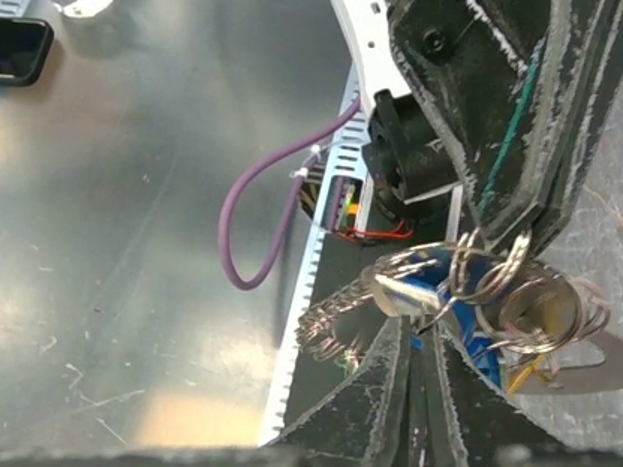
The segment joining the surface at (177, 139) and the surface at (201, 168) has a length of 0.039 meters.
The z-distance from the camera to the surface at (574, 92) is 0.119 meters.
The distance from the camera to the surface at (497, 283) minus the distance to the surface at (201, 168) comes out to -0.492 meters.
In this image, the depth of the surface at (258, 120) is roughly 0.633 meters.
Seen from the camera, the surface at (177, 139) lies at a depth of 0.632 meters.
